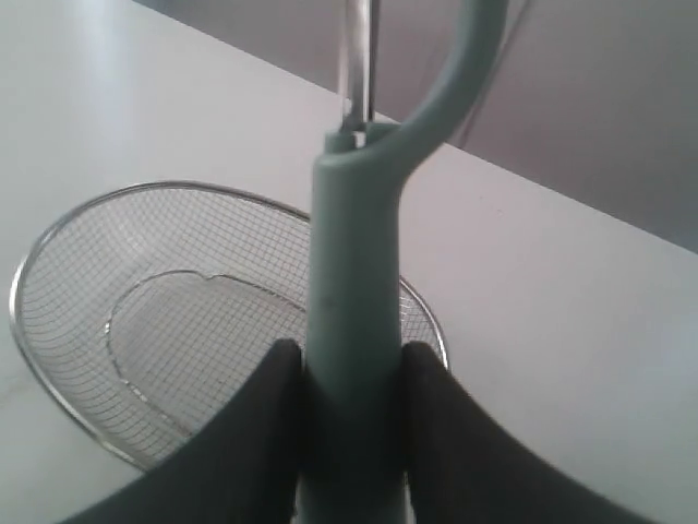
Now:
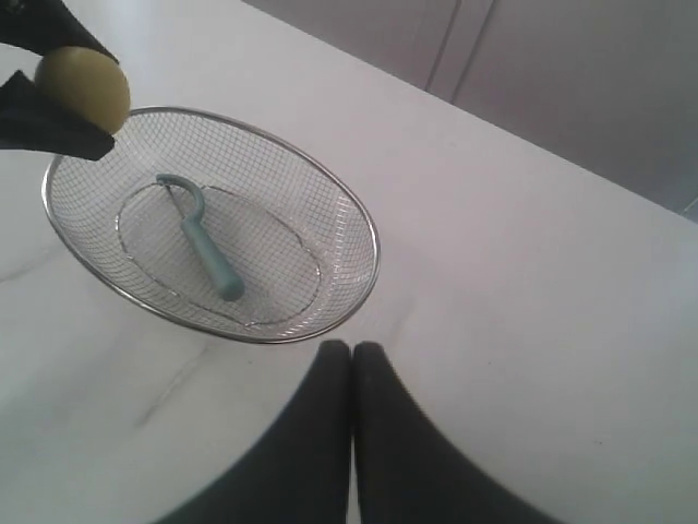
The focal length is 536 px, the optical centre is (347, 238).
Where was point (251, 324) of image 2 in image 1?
hidden
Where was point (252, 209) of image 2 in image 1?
[276, 302]
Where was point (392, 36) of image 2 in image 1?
[391, 84]
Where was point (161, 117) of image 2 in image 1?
[162, 195]
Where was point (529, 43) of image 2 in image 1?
[541, 88]
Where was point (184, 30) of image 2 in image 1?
[179, 85]
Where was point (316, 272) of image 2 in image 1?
hidden
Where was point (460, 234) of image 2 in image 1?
[528, 319]
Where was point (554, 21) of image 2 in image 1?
[569, 65]
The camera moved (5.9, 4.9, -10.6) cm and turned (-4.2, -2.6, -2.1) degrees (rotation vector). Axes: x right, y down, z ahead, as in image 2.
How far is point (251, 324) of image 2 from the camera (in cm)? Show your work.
Same point in image 1: hidden, so can't triangulate
Estimated depth ≈ 48.2 cm
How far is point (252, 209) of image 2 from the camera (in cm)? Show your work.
Same point in image 1: (276, 302)
Lens distortion: small
With the camera's turn undone = (276, 302) rotated by (4.2, 2.6, 2.1) degrees = (299, 260)
Parallax in y = 260 - 209 = 51 px
Pixels from centre = 260 - 238 = 22 px
Depth = (focal length * move down - pixels from centre * move ahead) / parallax = (536 * 4.9 - 22 * (-10.6)) / 51 = (2626.4 - (-233.2)) / 51 = 2859.6 / 51 = 56.1 cm
